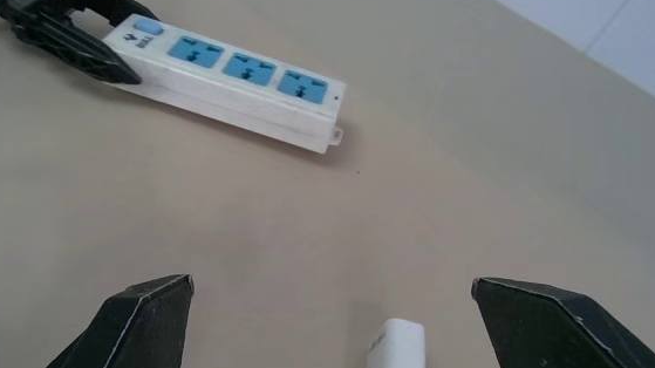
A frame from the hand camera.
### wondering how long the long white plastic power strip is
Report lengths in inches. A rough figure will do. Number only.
7

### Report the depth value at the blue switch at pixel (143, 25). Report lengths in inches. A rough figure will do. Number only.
14

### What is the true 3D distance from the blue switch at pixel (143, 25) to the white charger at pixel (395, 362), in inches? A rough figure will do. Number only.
12

